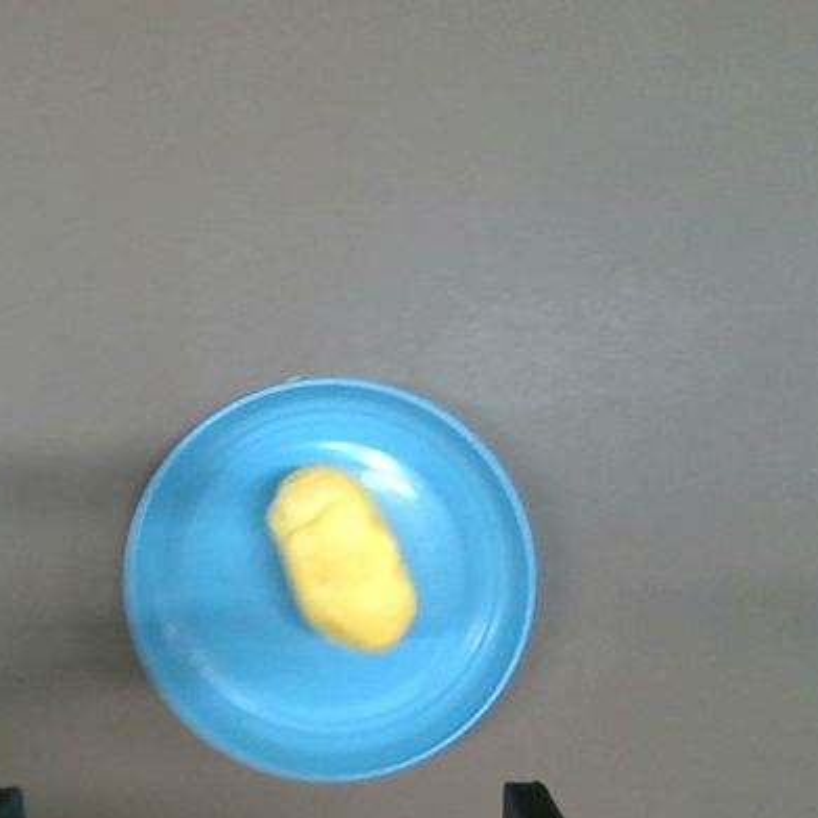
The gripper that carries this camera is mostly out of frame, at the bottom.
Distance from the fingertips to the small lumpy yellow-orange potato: 0.199 m.
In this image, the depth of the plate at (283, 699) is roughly 0.411 m.
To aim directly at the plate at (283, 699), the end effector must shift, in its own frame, down.
